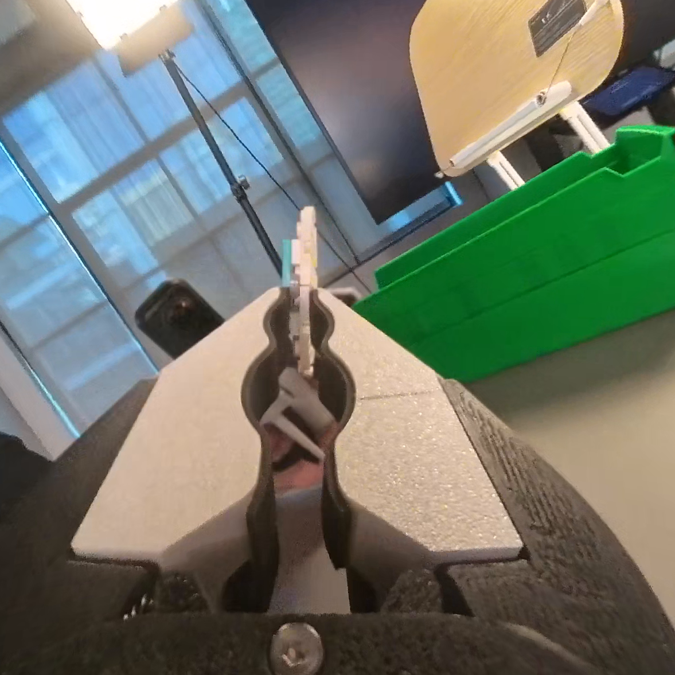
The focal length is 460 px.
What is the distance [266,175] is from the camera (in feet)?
9.642

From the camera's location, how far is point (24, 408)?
9.681ft

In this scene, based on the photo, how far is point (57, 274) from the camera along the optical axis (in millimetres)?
2915

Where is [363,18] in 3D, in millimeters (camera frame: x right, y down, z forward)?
(74, -1030, 1488)

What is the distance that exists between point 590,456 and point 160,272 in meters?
3.078

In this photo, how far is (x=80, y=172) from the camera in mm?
2839

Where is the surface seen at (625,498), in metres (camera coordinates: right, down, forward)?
(0.113, 0.064, 0.196)

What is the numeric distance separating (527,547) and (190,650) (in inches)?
1.82

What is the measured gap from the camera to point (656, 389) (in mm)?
249

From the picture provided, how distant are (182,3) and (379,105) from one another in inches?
83.42

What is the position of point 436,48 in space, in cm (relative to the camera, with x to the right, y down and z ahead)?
(13.5, -41.1, 66.4)

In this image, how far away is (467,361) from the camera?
37.1 centimetres

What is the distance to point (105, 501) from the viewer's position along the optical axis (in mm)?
69

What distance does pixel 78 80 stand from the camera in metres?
2.759

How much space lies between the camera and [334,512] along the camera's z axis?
0.244ft
